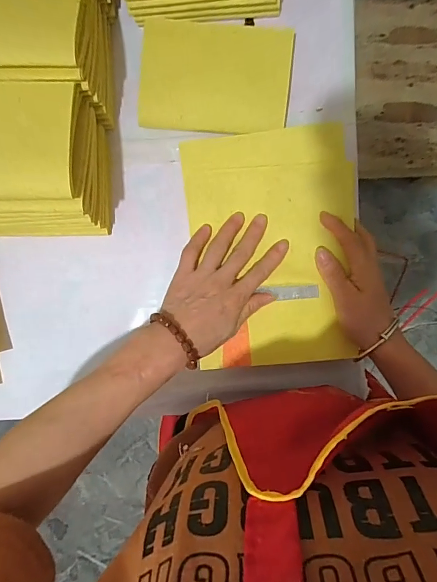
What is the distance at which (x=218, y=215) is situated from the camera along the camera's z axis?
385 millimetres

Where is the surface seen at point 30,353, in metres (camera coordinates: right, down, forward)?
(-0.233, 0.077, 0.475)

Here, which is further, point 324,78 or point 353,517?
point 324,78

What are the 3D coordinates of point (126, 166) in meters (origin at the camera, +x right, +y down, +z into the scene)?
(-0.108, -0.146, 0.448)

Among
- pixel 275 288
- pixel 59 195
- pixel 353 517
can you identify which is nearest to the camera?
pixel 353 517

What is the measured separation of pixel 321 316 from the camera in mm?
384

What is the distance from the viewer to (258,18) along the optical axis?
429 millimetres

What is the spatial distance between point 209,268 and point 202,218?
5.7 cm

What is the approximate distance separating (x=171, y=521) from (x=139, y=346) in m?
0.16

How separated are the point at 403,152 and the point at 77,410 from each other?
4.018 ft

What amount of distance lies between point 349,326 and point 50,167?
30.8 centimetres

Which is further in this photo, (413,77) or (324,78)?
(413,77)

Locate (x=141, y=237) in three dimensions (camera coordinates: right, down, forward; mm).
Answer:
(-91, -63, 455)

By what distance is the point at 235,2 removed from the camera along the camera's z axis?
1.317ft

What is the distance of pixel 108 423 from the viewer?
1.023 ft

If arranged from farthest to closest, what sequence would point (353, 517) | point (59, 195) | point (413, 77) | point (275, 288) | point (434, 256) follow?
point (434, 256), point (413, 77), point (275, 288), point (59, 195), point (353, 517)

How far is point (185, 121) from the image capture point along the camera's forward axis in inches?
16.86

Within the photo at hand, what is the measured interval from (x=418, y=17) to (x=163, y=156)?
122.0cm

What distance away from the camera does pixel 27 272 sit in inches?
18.39

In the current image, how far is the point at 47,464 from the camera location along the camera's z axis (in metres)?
0.29

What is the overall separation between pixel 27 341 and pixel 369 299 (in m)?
0.40

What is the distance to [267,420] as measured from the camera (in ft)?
0.98

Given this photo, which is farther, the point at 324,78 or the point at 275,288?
the point at 324,78
